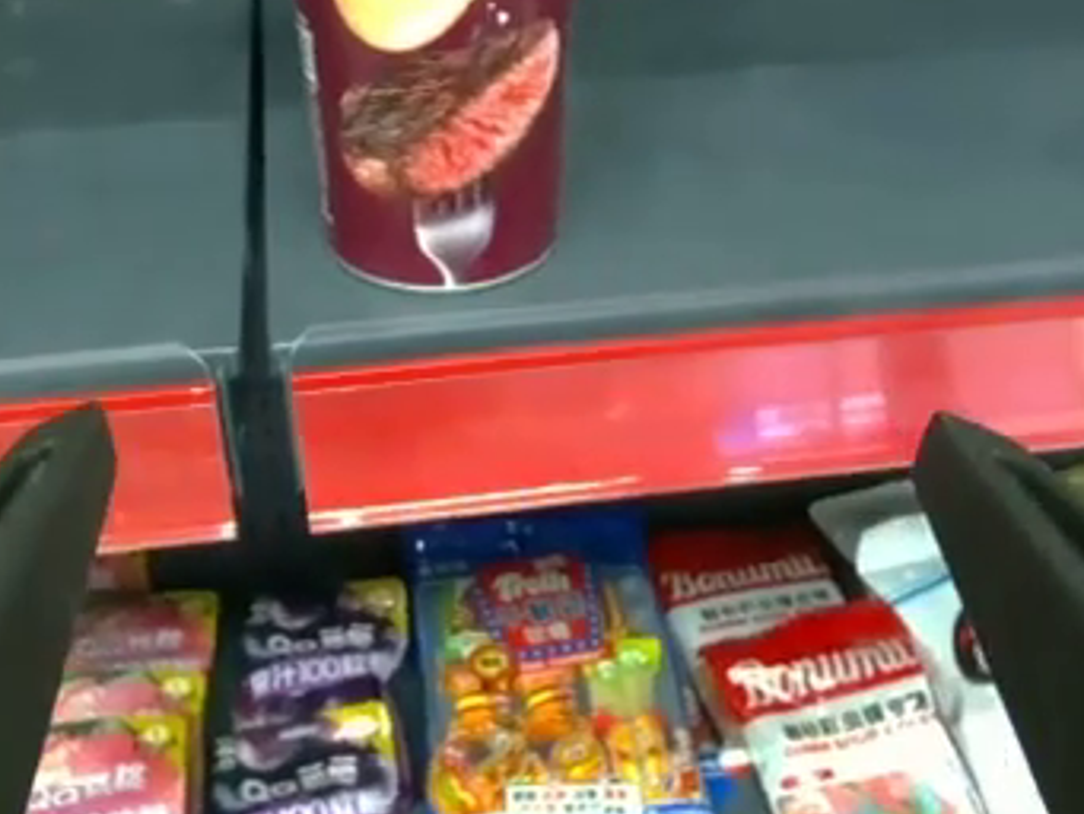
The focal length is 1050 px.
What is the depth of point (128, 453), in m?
0.248
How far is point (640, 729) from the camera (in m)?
0.593
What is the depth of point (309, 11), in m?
0.233
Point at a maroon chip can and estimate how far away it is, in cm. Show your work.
Position in the image: (440, 93)
Endpoints: (313, 96), (564, 96)
Size in the image = 564 - 313 = 251 px
Real size ≈ 5.9 cm
Distance from the camera = focal length · real size / size in the image = 1050 · 5.9 / 251 = 24.7 cm
